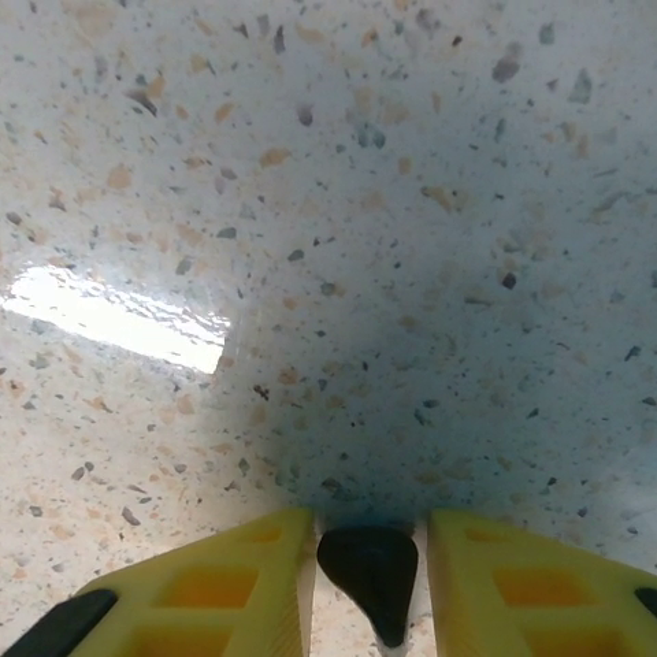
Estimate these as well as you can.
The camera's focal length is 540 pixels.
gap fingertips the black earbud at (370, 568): 0.6 centimeters
